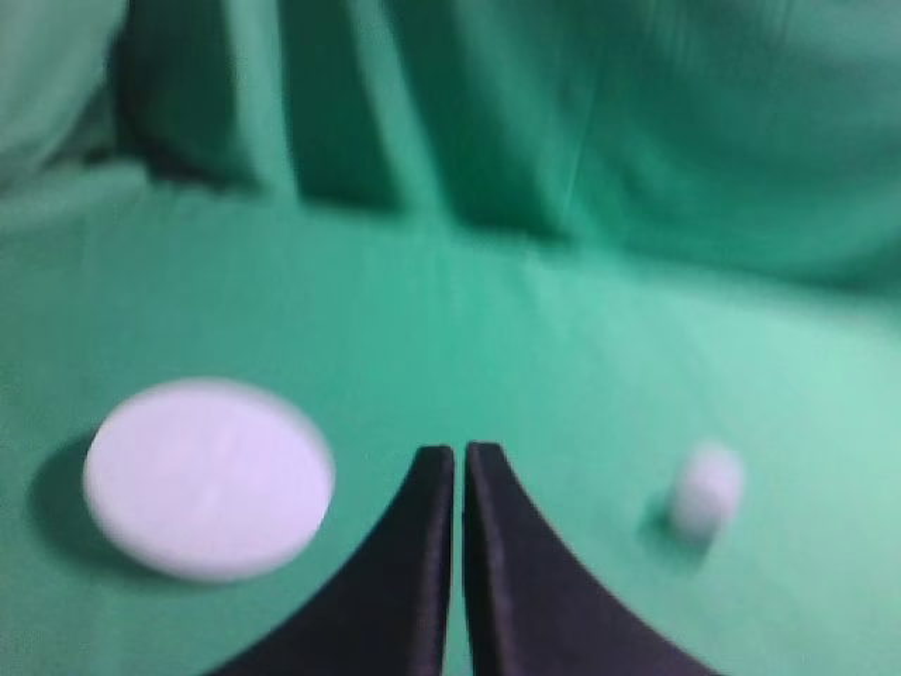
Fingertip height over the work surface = 16.9 cm
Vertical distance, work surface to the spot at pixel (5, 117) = 7.4 cm
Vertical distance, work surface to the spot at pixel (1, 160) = 3.8 cm
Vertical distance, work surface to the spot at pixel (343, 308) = 0.0 cm
